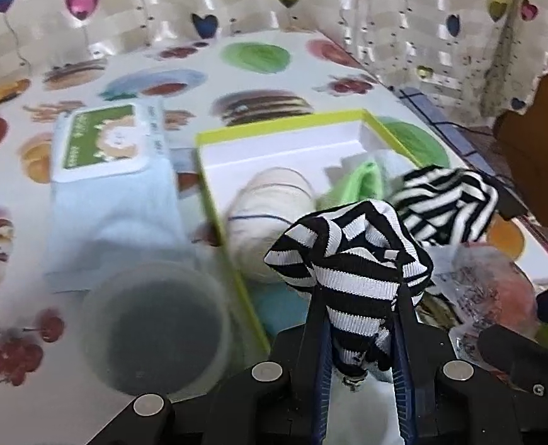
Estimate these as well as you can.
| farther item, the spot at pixel 269,46 vs the spot at pixel 277,351 | The spot at pixel 269,46. |
| depth to the striped sock located at 352,260 | 10.6 centimetres. |
| camera range to the spot at pixel 40,213 | 27.5 centimetres. |
| farther from lens, the spot at pixel 162,48 or the spot at pixel 79,203 | The spot at pixel 162,48. |
| estimated depth of the spot at pixel 445,121 | 66.8 centimetres. |
| depth at the spot at pixel 414,386 | 7.3 centimetres. |
